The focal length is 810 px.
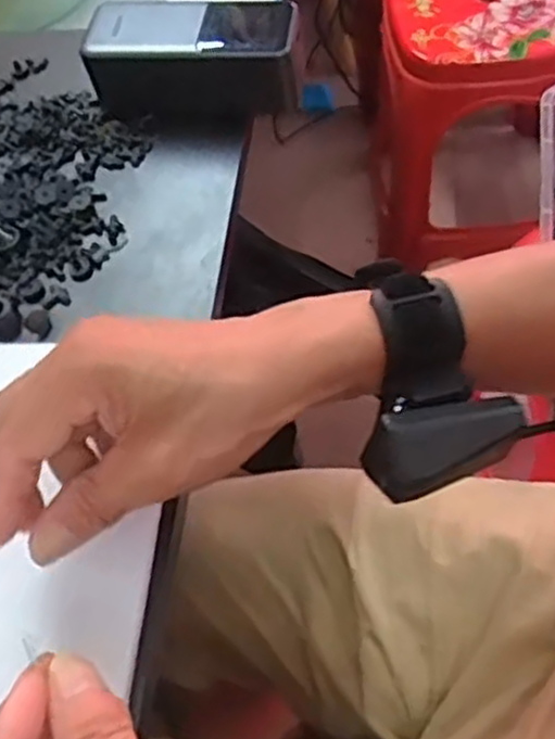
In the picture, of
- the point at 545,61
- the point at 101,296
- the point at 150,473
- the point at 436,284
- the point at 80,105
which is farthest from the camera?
the point at 545,61

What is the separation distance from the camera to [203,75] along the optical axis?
19.10 inches

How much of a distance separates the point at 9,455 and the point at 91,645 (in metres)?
0.09

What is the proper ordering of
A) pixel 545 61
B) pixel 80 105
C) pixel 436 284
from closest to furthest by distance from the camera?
pixel 436 284, pixel 80 105, pixel 545 61

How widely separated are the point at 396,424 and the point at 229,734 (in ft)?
1.50

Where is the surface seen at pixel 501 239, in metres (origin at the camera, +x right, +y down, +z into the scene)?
(0.345, -0.200, 1.210)

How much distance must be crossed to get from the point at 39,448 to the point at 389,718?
0.32 meters

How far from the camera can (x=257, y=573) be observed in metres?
0.58

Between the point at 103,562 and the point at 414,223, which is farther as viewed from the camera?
the point at 414,223

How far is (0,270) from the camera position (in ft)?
1.53

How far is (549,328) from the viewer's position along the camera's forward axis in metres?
0.35

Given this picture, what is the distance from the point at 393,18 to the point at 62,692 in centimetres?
98.2

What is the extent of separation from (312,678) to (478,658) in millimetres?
133

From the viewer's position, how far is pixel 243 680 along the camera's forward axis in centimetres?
65.6

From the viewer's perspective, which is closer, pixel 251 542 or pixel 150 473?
pixel 150 473

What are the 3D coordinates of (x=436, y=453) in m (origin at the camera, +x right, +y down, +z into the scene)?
(0.065, 0.034, 0.332)

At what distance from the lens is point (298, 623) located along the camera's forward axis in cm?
56.7

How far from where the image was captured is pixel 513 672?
45.9cm

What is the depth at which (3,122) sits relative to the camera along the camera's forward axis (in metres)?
0.53

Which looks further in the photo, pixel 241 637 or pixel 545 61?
pixel 545 61

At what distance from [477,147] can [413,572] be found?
1134 millimetres

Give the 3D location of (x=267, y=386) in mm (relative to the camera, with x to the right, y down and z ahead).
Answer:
(-3, 6, 320)

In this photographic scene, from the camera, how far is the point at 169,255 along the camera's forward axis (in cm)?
45.9
